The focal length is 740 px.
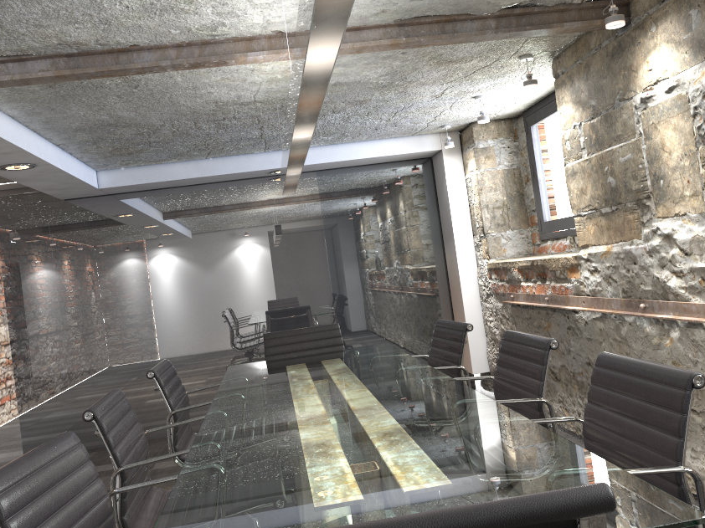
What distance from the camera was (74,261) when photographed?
19.7ft

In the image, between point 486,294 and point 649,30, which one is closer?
point 649,30

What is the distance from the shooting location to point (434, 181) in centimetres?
632

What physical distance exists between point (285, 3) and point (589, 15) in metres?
1.38

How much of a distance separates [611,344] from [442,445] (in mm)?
2222

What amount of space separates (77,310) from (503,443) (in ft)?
16.3

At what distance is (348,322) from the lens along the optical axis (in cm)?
622

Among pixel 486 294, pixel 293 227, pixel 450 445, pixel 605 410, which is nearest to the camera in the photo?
pixel 450 445

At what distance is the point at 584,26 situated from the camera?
10.4 feet

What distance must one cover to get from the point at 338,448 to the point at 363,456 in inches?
5.0

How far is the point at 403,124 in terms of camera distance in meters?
5.37

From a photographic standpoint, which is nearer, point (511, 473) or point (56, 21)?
point (511, 473)

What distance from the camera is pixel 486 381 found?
6.05 meters

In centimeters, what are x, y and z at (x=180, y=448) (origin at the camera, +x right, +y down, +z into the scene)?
(-76, 81, 329)

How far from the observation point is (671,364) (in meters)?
3.20

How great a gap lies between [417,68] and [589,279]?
4.68ft

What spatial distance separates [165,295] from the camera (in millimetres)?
6079

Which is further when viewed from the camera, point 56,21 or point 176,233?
point 176,233

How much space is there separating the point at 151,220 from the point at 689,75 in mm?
4416

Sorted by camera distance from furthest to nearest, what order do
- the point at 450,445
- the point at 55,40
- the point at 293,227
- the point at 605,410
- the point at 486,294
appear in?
the point at 293,227
the point at 486,294
the point at 55,40
the point at 605,410
the point at 450,445

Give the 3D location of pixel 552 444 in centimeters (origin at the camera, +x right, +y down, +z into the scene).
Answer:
(45, 41, 168)

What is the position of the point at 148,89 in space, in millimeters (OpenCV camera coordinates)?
(-985, -846, 3577)

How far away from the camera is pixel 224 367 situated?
241 inches
